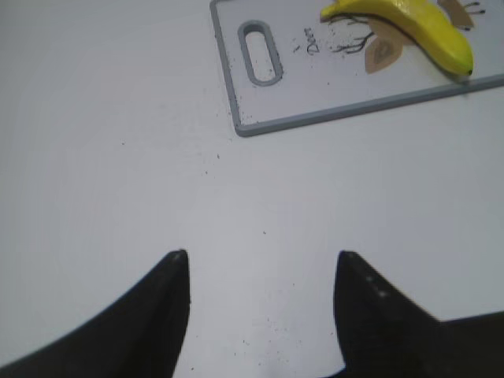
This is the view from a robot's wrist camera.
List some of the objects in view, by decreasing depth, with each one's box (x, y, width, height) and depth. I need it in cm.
- white cutting board: [210, 0, 294, 136]; 43.8 cm
- yellow banana: [321, 0, 152, 76]; 43.3 cm

